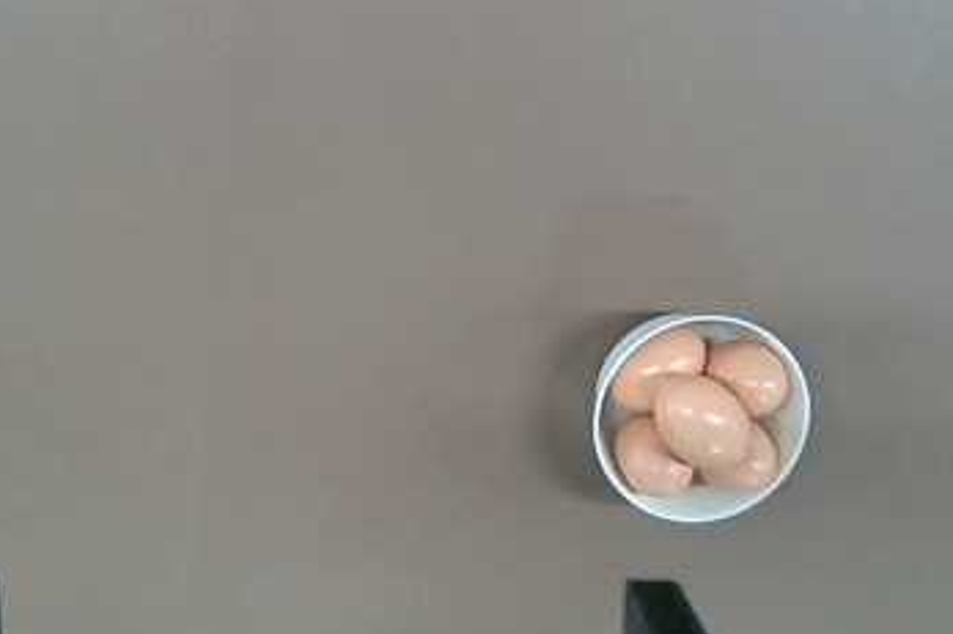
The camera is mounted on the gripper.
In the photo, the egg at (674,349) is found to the right of the gripper.
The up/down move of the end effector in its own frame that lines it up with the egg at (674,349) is 2.4 inches down.
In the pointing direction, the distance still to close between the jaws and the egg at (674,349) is 16.1 inches.
